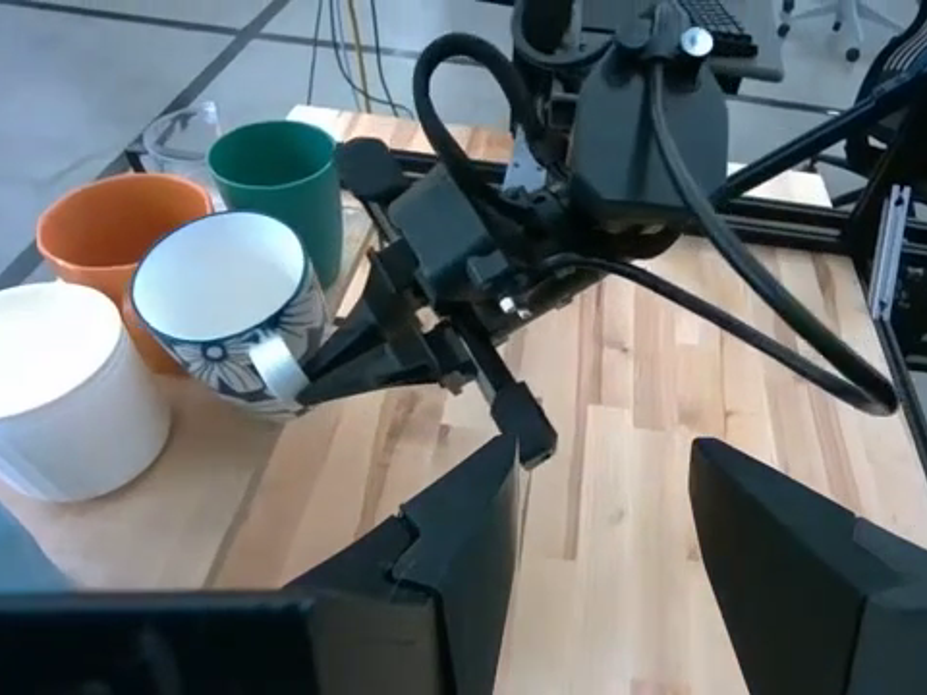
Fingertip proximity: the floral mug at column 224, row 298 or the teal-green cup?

The floral mug.

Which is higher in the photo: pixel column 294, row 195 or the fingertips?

Pixel column 294, row 195.

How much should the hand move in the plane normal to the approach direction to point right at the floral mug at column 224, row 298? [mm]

Left by 166 mm, down by 21 mm.

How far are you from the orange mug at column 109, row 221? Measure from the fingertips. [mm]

393 mm.

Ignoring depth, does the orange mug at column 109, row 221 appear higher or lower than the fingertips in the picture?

Higher.

